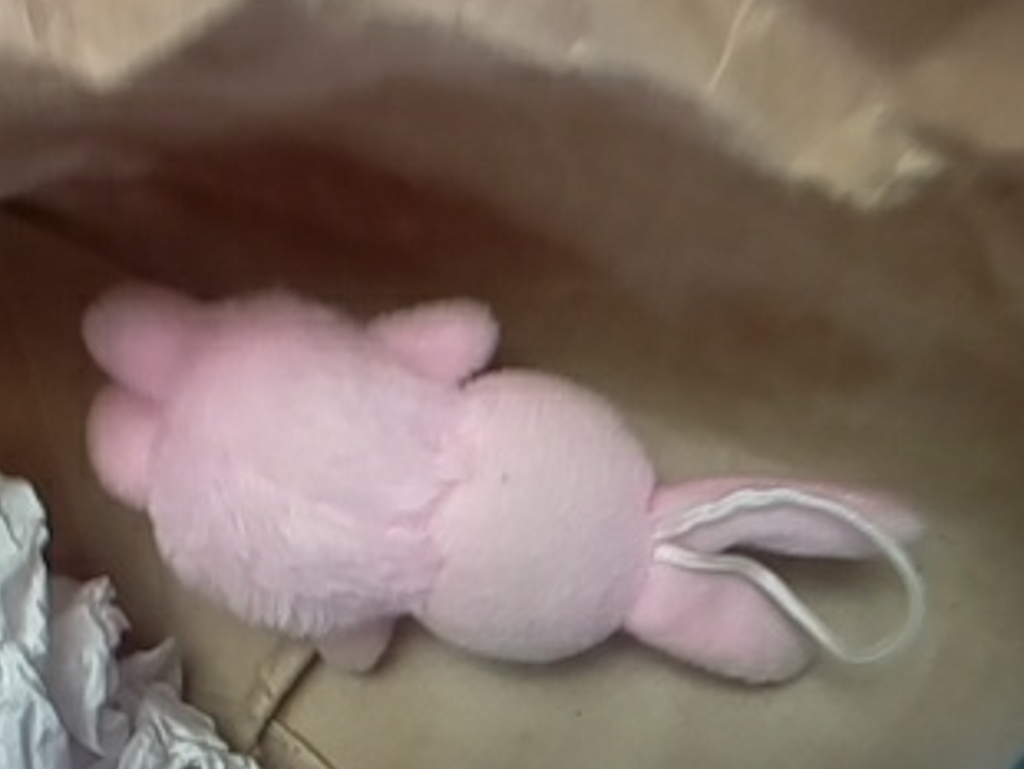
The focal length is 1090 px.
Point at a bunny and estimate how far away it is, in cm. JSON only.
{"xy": [338, 476], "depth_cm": 13.7}
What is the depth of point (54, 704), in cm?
13.5
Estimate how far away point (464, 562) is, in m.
0.142
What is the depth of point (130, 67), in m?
0.087
